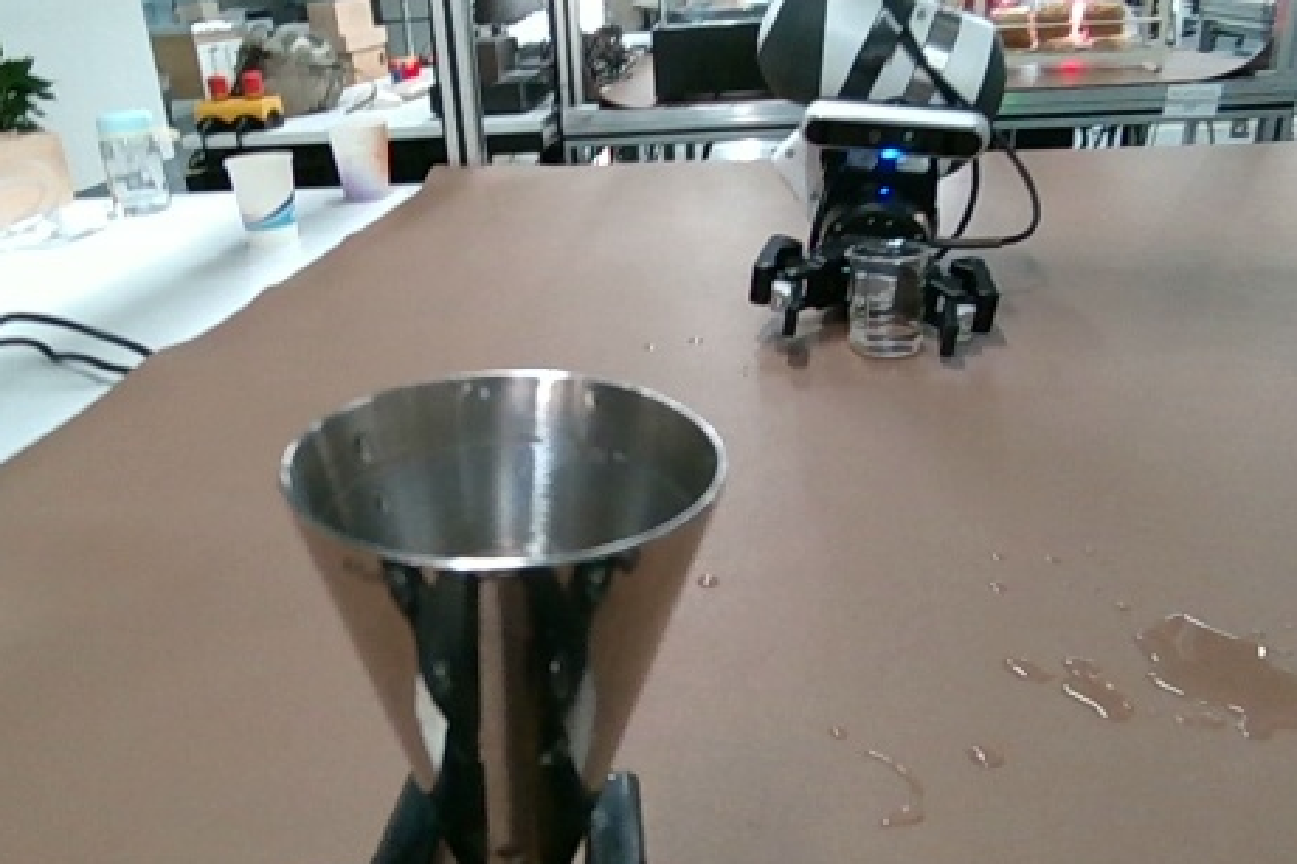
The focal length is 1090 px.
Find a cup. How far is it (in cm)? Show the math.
Pixel: (890, 265)
Edge pixels: (886, 240), (886, 356)
Apparent size = 356 - 240 = 116 px
True size ≈ 6.9 cm
Distance = focal length · true size / apparent size = 1090 · 6.9 / 116 = 64.8 cm
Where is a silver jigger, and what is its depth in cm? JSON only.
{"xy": [502, 530], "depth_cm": 13.3}
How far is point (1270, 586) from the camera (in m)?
0.40
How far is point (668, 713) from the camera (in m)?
0.36
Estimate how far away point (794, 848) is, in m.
0.30
